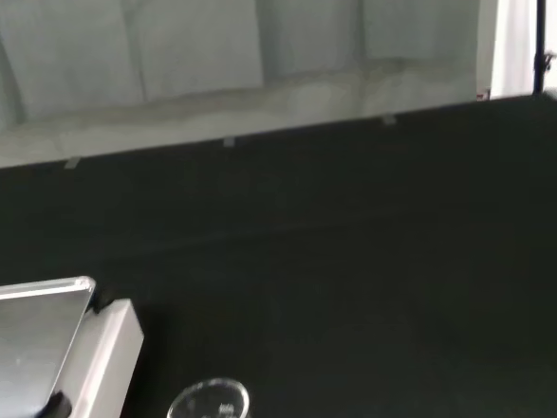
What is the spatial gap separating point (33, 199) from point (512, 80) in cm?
104.7

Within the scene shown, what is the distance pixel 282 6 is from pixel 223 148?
1.116 ft

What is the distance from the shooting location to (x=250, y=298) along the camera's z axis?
590 mm

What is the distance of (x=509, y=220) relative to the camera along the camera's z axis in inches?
25.70

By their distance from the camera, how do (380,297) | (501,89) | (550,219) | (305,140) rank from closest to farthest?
(380,297) → (550,219) → (305,140) → (501,89)

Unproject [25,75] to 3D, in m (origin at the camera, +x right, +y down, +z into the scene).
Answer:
(-0.476, -0.252, 1.111)

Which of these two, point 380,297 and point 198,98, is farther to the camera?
point 198,98

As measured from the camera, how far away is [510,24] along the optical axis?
4.205 ft

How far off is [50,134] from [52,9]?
244 millimetres

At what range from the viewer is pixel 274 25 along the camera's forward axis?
3.611ft

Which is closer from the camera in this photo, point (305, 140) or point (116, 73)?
point (305, 140)

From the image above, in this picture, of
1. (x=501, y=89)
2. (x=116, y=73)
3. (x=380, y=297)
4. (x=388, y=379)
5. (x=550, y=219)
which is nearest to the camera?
(x=388, y=379)

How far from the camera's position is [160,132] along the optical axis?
1.187m

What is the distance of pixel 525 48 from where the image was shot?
1.274 m

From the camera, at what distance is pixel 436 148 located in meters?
0.828

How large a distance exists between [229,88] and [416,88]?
1.252 ft

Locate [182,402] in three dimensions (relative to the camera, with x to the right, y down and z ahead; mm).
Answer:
(-64, 130, 392)

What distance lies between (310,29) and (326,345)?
29.64 inches

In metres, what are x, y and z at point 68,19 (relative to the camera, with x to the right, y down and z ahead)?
(-0.380, -0.346, 1.070)

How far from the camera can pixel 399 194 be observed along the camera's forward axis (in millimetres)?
730

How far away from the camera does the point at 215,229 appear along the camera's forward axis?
0.714 m

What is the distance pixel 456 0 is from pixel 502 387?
85.9cm

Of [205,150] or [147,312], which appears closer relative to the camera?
[147,312]
